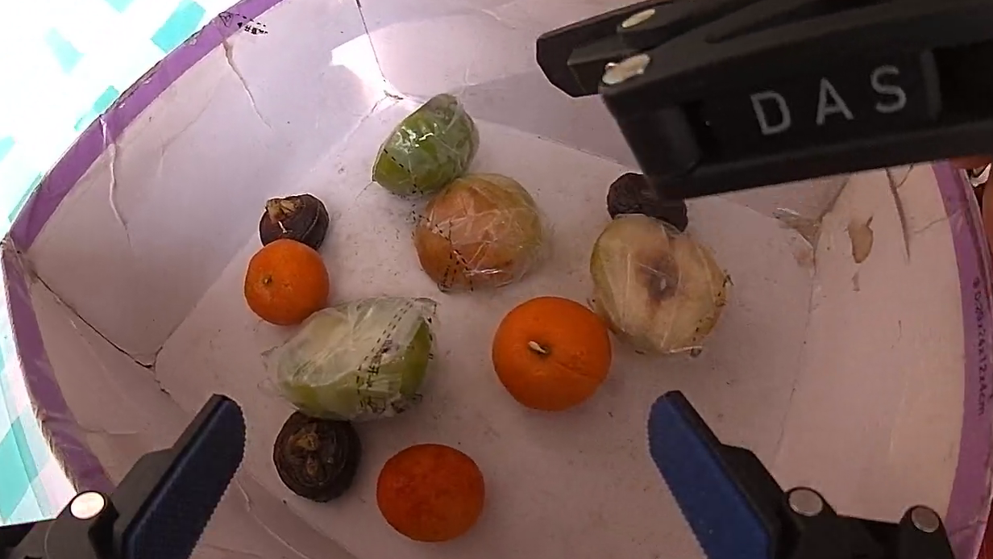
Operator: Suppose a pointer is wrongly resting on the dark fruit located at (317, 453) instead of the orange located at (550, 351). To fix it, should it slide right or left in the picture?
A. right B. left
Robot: A.
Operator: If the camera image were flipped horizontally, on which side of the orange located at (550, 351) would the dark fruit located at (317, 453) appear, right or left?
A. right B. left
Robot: A.
